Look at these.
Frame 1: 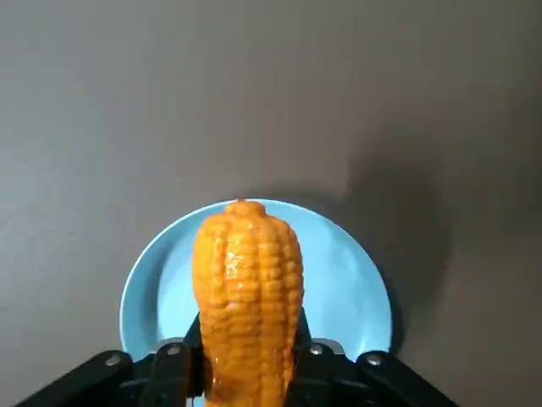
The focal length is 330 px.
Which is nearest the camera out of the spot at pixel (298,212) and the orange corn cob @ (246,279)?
orange corn cob @ (246,279)

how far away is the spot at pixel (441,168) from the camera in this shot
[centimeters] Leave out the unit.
21.5

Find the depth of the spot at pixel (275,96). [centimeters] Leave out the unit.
20.9

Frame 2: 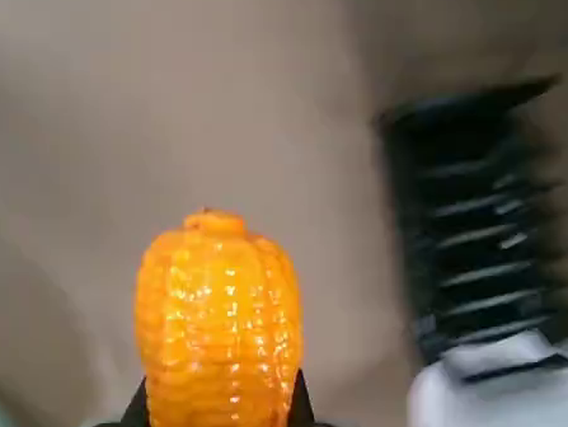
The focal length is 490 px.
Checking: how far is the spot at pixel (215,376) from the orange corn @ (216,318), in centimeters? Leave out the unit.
1.3

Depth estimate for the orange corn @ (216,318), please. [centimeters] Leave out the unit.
11.1

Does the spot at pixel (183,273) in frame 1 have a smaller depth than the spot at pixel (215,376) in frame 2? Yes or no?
no

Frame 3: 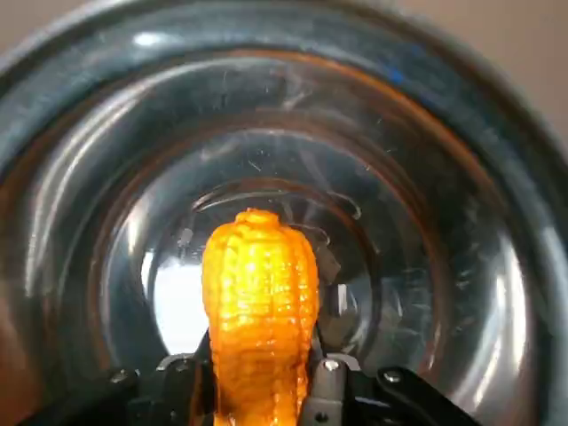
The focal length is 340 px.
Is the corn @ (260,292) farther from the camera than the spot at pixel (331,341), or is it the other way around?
spot at pixel (331,341)

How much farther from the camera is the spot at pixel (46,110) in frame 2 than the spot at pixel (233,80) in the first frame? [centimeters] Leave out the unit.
19.3

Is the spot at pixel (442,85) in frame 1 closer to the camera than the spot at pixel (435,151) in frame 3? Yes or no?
no

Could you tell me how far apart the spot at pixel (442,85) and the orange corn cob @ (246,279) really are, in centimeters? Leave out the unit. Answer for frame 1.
17.8

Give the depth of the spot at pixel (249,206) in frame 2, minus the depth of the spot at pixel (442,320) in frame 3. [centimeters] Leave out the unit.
24.7

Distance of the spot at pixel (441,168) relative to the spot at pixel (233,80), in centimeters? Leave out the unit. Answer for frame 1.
14.7

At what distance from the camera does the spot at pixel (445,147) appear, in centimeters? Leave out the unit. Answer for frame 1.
21.2

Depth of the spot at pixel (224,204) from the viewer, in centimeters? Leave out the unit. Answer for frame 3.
19.3

